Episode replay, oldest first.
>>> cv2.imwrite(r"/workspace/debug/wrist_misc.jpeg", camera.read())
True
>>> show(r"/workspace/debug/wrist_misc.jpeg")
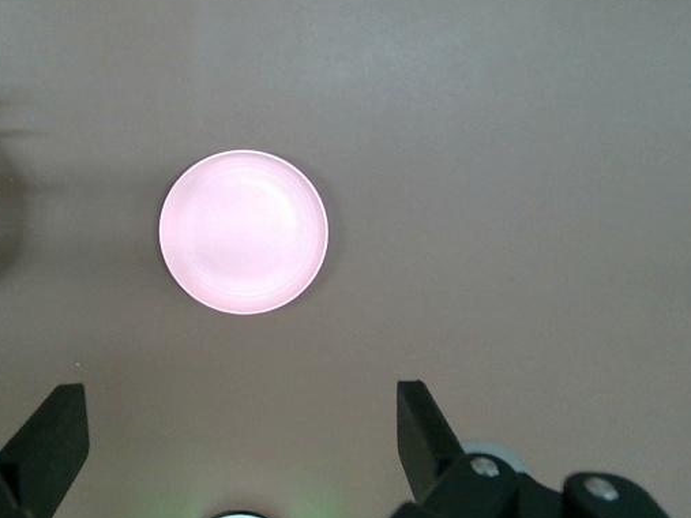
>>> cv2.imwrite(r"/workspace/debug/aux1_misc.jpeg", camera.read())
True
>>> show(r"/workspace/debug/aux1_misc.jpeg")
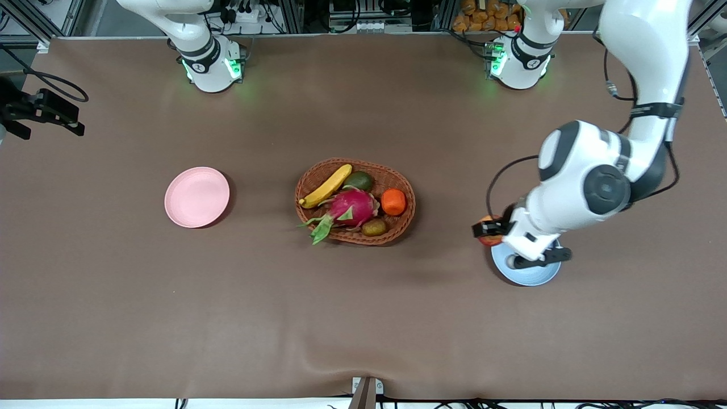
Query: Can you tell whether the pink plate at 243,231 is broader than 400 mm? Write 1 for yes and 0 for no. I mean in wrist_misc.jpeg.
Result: 0
